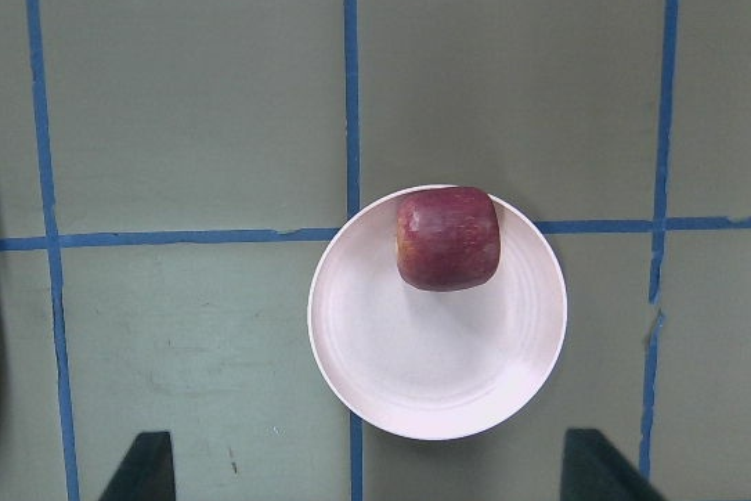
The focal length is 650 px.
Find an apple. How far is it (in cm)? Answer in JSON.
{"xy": [448, 224], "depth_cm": 43.5}
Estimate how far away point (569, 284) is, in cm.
51.5
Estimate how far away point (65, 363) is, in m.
0.529
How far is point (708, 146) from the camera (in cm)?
49.8
